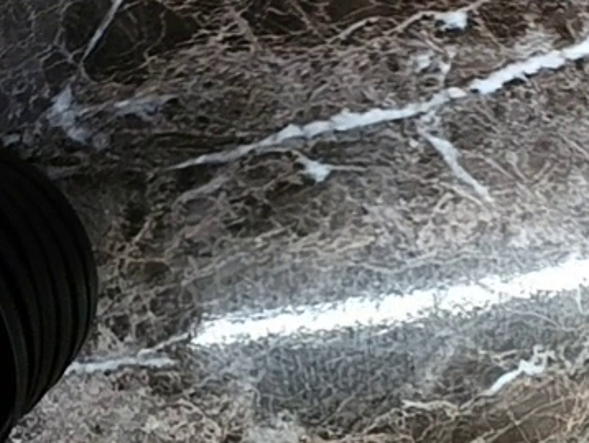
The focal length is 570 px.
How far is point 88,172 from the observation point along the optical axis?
184mm

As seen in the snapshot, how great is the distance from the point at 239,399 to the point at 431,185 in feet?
0.346

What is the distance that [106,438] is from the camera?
0.681ft

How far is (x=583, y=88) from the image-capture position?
0.622 feet

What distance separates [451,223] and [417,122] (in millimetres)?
38

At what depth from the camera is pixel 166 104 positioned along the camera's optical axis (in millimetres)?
181

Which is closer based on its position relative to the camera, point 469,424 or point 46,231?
point 46,231

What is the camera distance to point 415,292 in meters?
0.202

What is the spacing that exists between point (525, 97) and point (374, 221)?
71mm

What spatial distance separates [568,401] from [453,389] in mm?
58

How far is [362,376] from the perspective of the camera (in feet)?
0.682

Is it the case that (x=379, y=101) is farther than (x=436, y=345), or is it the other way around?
(x=436, y=345)

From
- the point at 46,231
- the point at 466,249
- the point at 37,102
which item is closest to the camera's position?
the point at 46,231

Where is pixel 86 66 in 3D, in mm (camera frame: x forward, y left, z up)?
(177, 69, 53)

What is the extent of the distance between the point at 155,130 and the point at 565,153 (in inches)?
5.84

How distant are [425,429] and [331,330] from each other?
6.1 cm

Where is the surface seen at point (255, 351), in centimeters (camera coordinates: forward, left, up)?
(20.3, 1.4, -4.7)

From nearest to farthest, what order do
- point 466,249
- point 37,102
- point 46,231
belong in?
point 46,231
point 37,102
point 466,249

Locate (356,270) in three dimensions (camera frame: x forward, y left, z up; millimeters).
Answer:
(198, -22, -17)

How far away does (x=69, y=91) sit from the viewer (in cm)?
17.8

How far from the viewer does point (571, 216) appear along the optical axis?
0.200 meters

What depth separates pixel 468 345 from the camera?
0.682 feet

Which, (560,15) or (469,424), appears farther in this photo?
(469,424)
